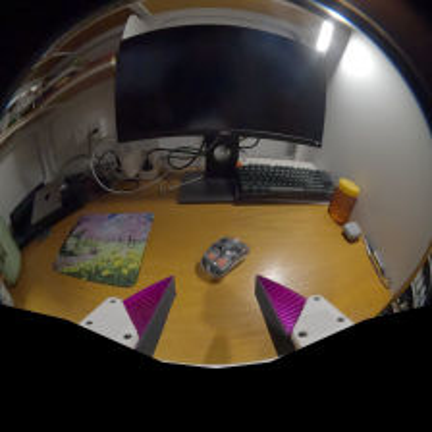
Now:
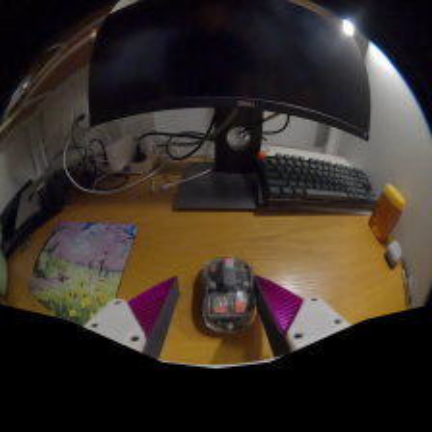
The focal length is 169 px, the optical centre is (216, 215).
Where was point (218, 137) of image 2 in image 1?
[208, 153]
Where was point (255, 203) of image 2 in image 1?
[233, 197]
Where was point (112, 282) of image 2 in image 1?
[140, 248]
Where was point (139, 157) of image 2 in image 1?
[147, 166]
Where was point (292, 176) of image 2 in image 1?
[259, 178]
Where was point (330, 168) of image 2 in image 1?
[292, 171]
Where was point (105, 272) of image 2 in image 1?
[133, 242]
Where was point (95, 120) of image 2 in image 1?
[122, 138]
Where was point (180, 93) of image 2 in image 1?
[183, 126]
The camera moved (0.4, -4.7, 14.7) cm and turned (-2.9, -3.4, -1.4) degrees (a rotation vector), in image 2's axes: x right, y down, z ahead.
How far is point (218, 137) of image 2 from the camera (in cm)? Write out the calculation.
Same point in image 1: (208, 153)
Lens distortion: too large to triangulate
Estimated depth: about 33.7 cm
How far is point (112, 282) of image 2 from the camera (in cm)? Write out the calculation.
Same point in image 1: (140, 248)
Lens distortion: too large to triangulate
Estimated depth: about 19.0 cm
